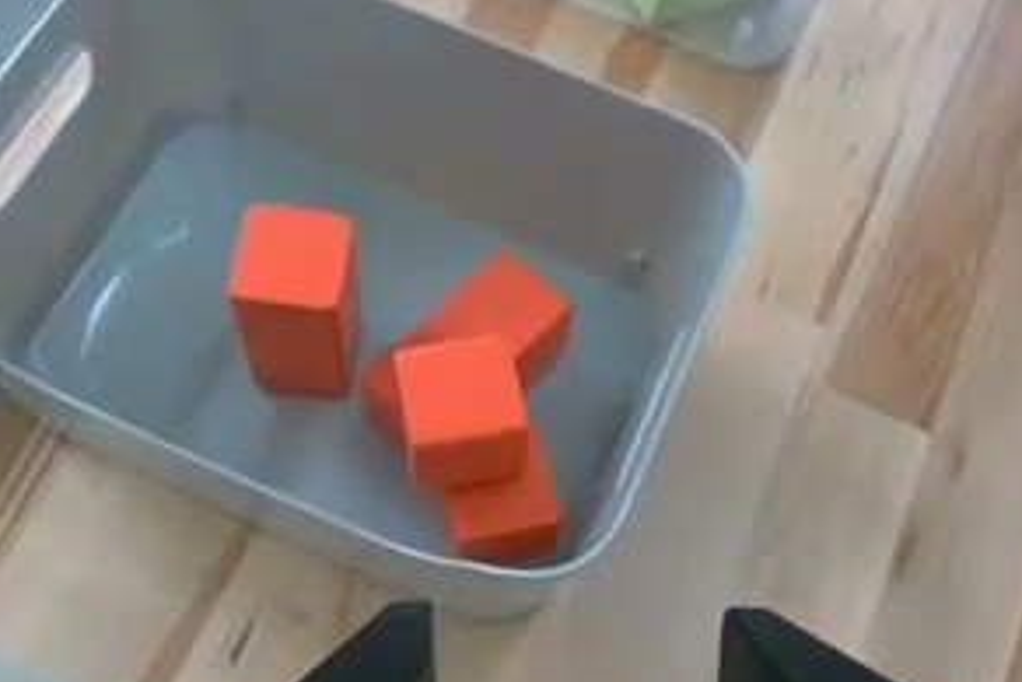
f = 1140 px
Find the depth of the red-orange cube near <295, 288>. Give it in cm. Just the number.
29.8
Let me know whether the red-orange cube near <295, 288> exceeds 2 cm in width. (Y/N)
Y
